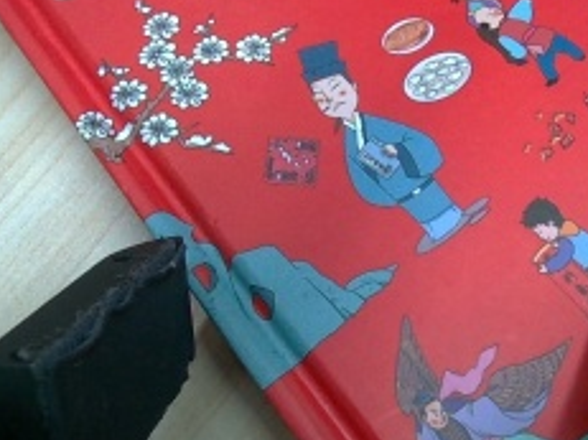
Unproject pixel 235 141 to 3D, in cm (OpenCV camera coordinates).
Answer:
(-1.0, -1.5, 10.7)

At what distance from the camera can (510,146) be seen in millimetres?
107

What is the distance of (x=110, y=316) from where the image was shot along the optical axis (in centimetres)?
6.8

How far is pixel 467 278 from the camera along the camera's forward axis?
0.10m

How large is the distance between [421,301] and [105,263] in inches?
1.97

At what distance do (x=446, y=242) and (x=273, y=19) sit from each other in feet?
0.20

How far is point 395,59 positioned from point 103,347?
0.08 metres

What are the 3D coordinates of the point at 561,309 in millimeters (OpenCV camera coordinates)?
(48, 16, 92)

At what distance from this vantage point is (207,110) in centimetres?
10.9

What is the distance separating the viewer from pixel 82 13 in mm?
119

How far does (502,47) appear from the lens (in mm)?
120

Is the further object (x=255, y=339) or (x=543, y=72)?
(x=543, y=72)

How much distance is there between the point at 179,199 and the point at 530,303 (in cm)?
6.5

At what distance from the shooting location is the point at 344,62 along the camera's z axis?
11.6 centimetres

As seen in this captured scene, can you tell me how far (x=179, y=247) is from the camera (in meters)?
0.09

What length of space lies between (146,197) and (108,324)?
3.9 centimetres

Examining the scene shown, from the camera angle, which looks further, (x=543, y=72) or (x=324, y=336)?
(x=543, y=72)

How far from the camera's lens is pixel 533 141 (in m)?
0.11

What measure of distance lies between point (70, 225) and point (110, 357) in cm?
5.5

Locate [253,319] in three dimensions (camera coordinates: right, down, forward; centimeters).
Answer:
(-0.6, 1.7, 9.4)
